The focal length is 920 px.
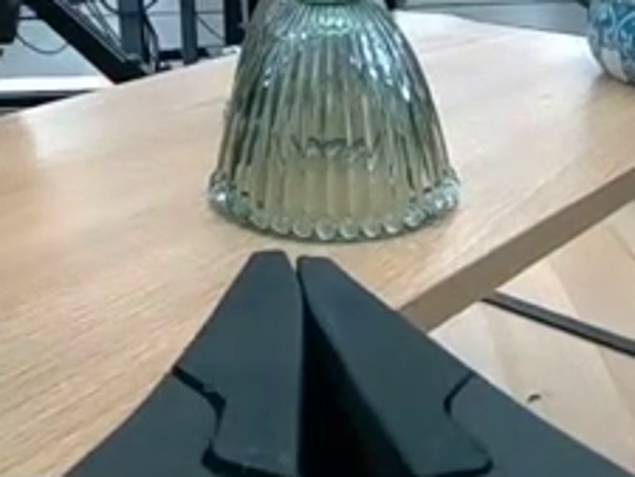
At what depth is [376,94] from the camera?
23.8cm

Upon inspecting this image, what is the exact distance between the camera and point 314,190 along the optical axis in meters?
0.24

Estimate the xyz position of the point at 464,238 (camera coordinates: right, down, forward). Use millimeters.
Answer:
(36, -1, 237)

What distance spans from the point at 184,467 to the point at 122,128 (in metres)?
0.27

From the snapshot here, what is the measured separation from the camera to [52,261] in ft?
0.74

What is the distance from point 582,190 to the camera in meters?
0.27

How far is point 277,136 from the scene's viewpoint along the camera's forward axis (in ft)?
0.79

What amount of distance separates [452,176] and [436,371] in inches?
7.37

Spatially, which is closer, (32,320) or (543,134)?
(32,320)

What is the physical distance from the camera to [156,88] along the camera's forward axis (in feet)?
1.20

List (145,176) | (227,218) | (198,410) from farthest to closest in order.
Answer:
(145,176) → (227,218) → (198,410)

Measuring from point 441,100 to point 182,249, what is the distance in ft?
0.48

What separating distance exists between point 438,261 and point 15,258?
0.10 meters

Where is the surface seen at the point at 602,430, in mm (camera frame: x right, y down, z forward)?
(118, 80, 412)

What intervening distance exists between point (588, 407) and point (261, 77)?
25.4 cm

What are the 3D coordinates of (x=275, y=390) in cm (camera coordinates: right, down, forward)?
(-0.4, 1.2, 7.3)

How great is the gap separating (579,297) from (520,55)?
6.66 inches

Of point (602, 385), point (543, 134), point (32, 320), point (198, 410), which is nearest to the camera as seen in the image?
point (198, 410)

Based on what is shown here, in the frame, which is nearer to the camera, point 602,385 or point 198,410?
point 198,410

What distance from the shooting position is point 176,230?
0.794 feet

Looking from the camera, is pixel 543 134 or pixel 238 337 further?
pixel 543 134

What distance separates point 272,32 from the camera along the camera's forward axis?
0.803 feet

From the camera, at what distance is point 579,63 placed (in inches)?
15.17
